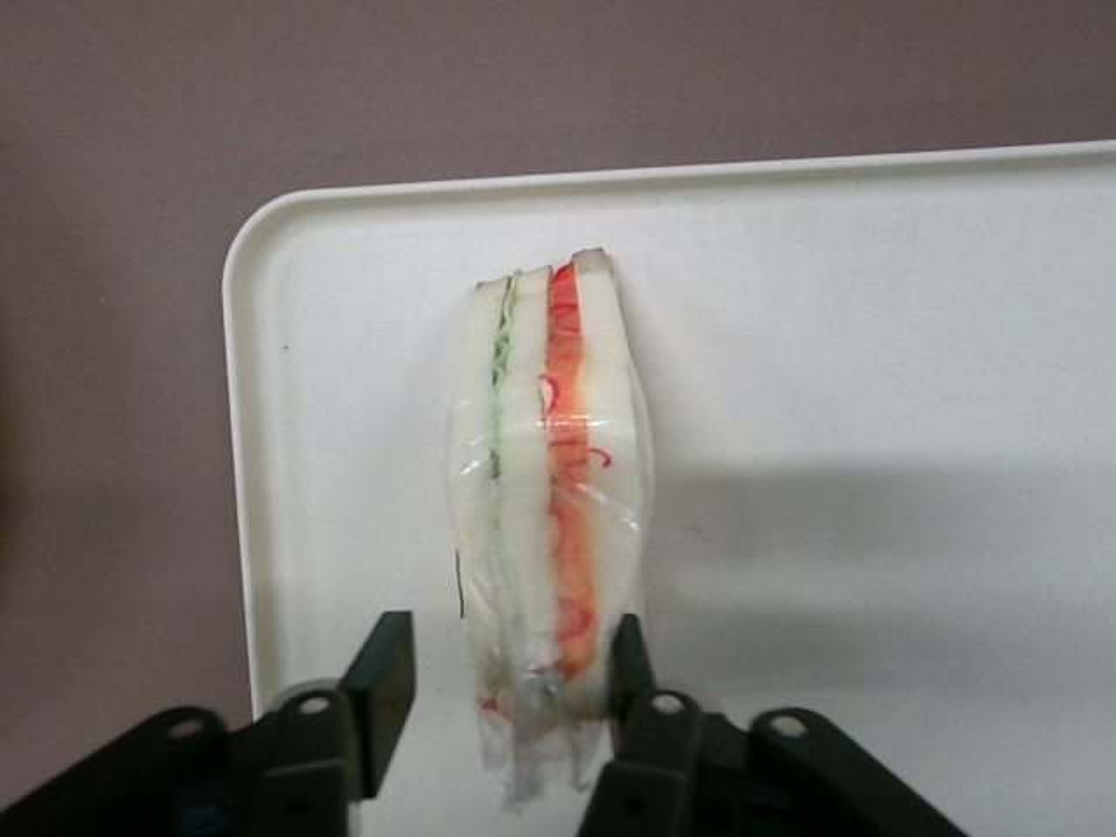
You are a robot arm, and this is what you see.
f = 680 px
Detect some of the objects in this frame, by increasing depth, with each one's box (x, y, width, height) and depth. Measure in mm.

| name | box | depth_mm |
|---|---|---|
| wrapped sandwich | [450, 249, 202, 555] | 167 |
| white tray | [225, 143, 891, 692] | 221 |

